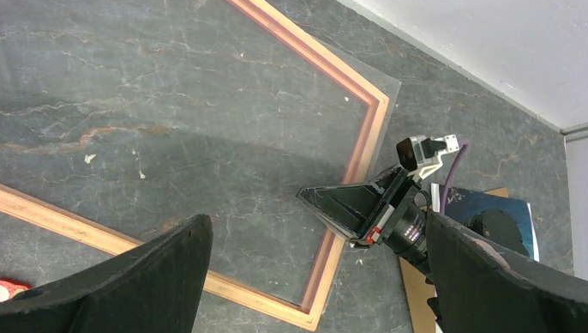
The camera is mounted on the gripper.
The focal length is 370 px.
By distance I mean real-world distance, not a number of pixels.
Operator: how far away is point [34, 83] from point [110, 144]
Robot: 0.080 m.
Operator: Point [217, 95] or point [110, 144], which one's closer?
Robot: Point [110, 144].
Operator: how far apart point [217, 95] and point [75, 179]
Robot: 0.166 m.
